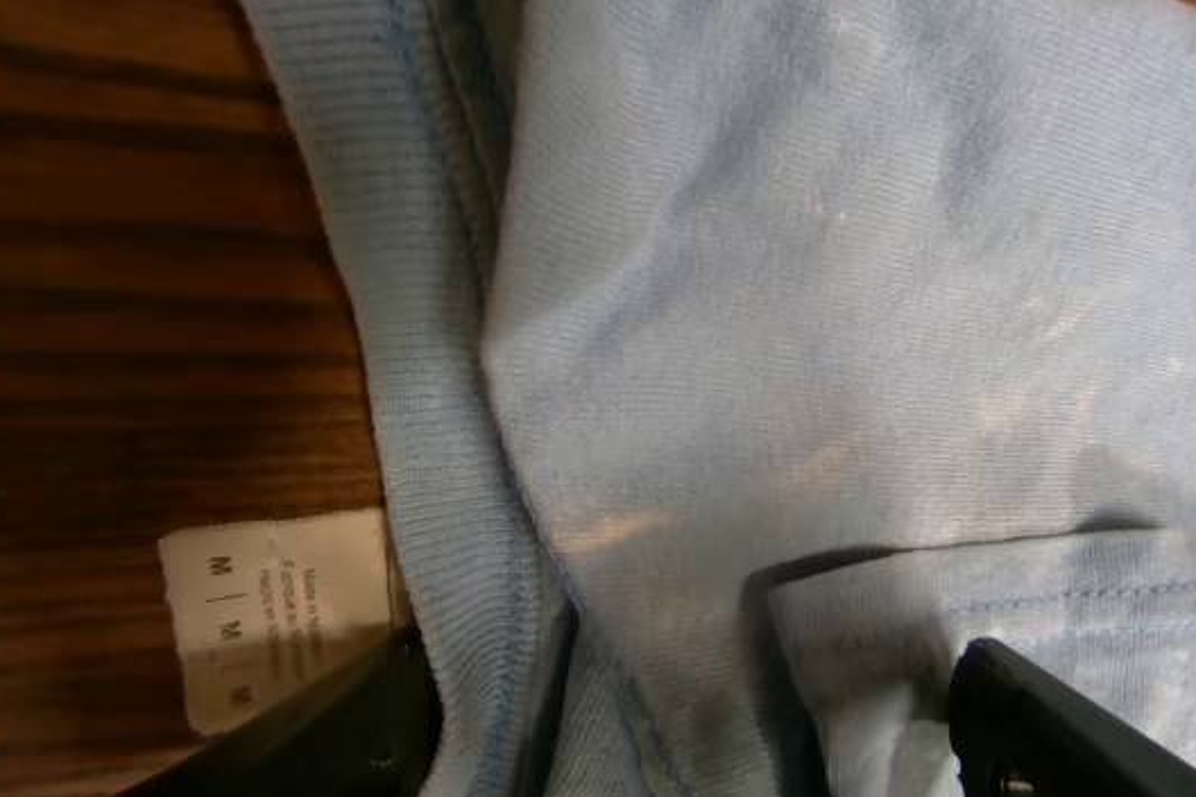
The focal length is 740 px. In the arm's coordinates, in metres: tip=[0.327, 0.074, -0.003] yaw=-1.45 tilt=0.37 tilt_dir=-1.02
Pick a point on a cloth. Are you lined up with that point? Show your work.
Cloth: pixel (900, 279)
Going straight down, the gripper lands at: (688, 662)
Gap right in the picture: about 0.032 m
Gap up in the picture: about 0.047 m
Picture right, in the arm's axes = (cos(yaw), sin(yaw)) = (cos(-1.45), sin(-1.45)) = (0.121, -0.993)
Picture up, in the arm's axes = (-sin(yaw), cos(yaw)) = (0.993, 0.121)
Move = gap right * picture right + gap up * picture up = 0.032 * (0.121, -0.993) + 0.047 * (0.993, 0.121) = (0.051, -0.026) m
Goal = tip + move = (0.327, 0.074) + (0.051, -0.026) = (0.378, 0.048) m
Distance to move = sqrt(0.051^2 + (-0.026)^2) = 0.057 m
Lined up (within 0.02 m)? 0.057 >= 0.02, so no
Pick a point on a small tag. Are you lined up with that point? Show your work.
Small tag: pixel (284, 594)
Going straight down, the gripper lands at: (688, 662)
Gap right in the picture: about -0.048 m
Gap up in the picture: about 0.012 m
Picture right, in the arm's axes = (cos(yaw), sin(yaw)) = (cos(-1.45), sin(-1.45)) = (0.121, -0.993)
Picture up, in the arm's axes = (-sin(yaw), cos(yaw)) = (0.993, 0.121)
Move = gap right * picture right + gap up * picture up = -0.048 * (0.121, -0.993) + 0.012 * (0.993, 0.121) = (0.006, 0.049) m
Goal = tip + move = (0.327, 0.074) + (0.006, 0.049) = (0.333, 0.123) m
Distance to move = sqrt(0.006^2 + 0.049^2) = 0.049 m
Lined up (within 0.02 m)? 0.049 >= 0.02, so no
